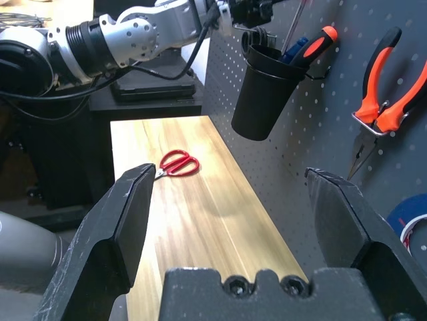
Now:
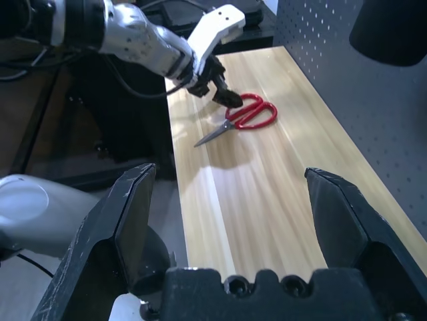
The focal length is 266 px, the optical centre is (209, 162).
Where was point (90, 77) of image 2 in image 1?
[35, 125]
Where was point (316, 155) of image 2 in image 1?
[225, 197]
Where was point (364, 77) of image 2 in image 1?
[255, 143]
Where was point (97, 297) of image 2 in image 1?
on the gripper
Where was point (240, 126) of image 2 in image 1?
[171, 173]
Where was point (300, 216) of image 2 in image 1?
[211, 239]
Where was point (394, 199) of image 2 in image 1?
[275, 227]
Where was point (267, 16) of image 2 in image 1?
[199, 89]
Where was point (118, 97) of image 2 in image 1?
[61, 145]
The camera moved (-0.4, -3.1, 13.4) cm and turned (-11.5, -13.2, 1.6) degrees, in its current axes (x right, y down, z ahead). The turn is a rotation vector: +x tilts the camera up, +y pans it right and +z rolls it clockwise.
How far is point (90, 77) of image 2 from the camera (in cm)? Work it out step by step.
In image 1: (35, 125)
Lens distortion: small
Without the rotation = (35, 125) rotated by (11.5, 13.2, -1.6) degrees = (105, 79)
Parallax in x = 105 − 90 = 15 px
Pixels from centre = 105 − 209 = -104 px
Depth = (focal length × move right − pixels from centre × move ahead) ÷ parallax = (266 × (-0.4) − (-104) × 13.4) ÷ 15 = (-106.4 − (-1393.6)) ÷ 15 = 1287.2 ÷ 15 = 85.8 cm
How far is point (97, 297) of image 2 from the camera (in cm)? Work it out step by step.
In image 1: it moves with the camera, so can't triangulate
Depth by eye ≈ 7.6 cm
